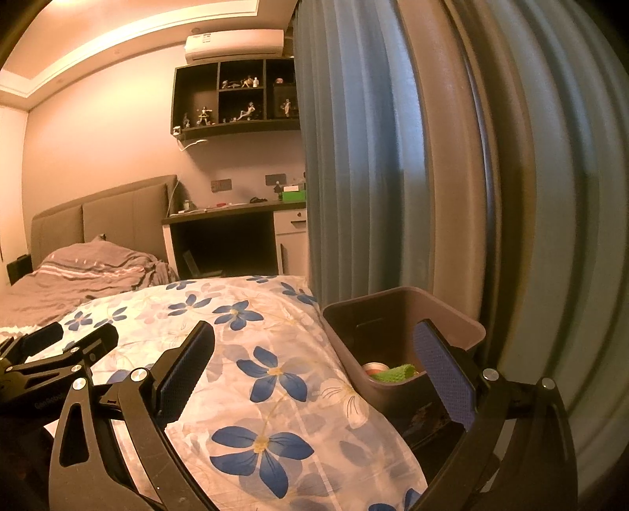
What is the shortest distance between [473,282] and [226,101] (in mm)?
1938

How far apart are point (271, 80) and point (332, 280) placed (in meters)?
1.61

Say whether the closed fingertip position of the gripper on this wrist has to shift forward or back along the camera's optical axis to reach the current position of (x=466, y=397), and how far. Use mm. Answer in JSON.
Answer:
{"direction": "back", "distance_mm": 71}

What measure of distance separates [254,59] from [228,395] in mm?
2068

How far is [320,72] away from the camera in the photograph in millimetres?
954

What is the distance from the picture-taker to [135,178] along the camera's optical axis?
1573 millimetres

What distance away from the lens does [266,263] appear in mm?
1673

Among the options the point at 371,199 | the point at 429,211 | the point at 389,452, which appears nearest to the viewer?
the point at 389,452

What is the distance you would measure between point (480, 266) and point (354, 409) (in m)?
0.33

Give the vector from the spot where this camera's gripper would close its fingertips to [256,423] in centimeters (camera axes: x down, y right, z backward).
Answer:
(15.0, -6.5, -9.4)

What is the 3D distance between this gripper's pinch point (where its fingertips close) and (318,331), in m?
0.32

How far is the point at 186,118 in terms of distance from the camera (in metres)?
1.50

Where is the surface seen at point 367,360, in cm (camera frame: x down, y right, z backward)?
(23.3, 12.4, -51.1)

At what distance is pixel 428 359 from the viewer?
0.09 metres

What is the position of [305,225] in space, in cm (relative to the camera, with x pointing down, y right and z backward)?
(-20.8, -5.0, -152.5)

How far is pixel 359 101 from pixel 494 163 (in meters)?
0.57

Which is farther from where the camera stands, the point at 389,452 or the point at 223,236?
the point at 223,236

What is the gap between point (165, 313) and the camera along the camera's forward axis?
43.7 centimetres

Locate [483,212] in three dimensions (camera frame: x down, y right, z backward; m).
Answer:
(-0.081, 0.301, -0.348)

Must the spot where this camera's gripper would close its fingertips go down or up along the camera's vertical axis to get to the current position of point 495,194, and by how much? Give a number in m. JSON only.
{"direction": "up", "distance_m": 0.150}

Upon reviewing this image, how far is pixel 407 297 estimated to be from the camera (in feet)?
1.66

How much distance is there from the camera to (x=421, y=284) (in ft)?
2.17

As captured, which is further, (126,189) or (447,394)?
(126,189)

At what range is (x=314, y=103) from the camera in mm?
1127

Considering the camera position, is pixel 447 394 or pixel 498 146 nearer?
pixel 447 394

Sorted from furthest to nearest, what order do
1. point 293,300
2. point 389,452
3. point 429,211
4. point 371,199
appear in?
point 371,199
point 429,211
point 293,300
point 389,452

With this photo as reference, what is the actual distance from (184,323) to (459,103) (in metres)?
0.66
